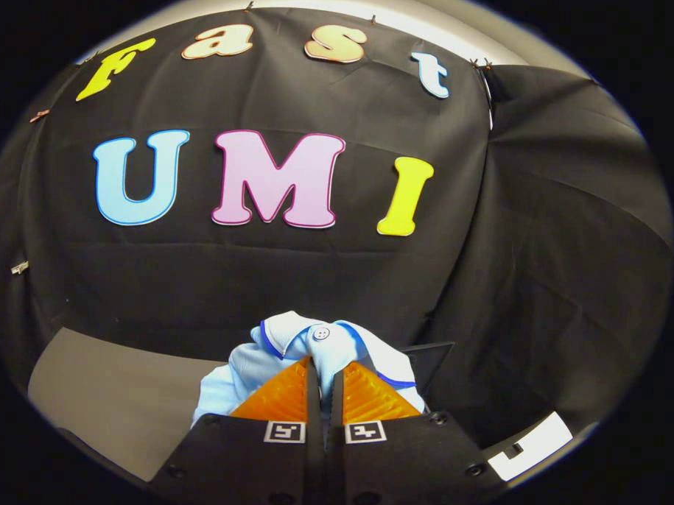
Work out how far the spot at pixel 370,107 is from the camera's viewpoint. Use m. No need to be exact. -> About 0.63m from the camera.
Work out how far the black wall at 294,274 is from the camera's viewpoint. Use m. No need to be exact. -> About 0.79m from the camera.
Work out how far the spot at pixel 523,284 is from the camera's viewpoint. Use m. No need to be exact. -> About 0.69m from the camera.
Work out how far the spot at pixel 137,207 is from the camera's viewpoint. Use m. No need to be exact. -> About 0.52m from the camera.
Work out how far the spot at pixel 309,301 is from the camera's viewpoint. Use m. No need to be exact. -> About 0.85m from the camera.
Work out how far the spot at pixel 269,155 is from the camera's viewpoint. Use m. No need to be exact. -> About 0.61m from the camera.
